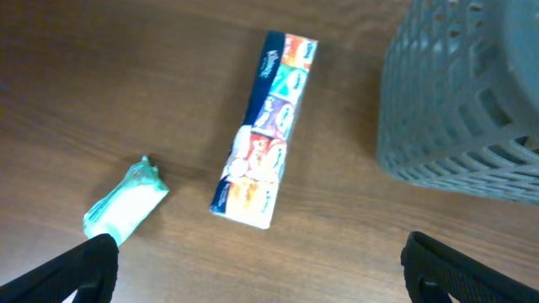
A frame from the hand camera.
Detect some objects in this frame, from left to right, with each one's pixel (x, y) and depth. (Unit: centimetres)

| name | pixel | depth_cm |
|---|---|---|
| green wrapped candy | [117, 215] | 32.6 |
| colorful candy bar | [248, 188] | 32.3 |

